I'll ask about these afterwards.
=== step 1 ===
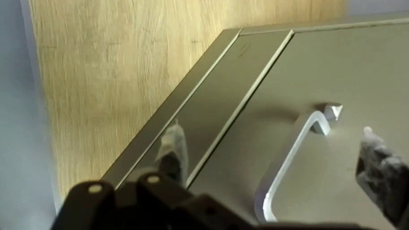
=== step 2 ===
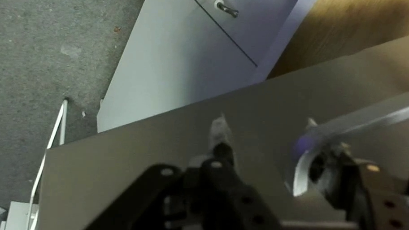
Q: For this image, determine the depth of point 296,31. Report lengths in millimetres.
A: 372 millimeters
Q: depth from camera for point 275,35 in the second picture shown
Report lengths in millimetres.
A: 418 millimeters
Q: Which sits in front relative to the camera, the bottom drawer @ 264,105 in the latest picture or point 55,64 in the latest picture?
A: The bottom drawer @ 264,105 in the latest picture
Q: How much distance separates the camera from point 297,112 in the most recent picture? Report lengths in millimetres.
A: 209 millimeters
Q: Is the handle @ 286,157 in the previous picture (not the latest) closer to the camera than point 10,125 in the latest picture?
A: Yes
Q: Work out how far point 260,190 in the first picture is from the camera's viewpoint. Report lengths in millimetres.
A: 232 millimeters
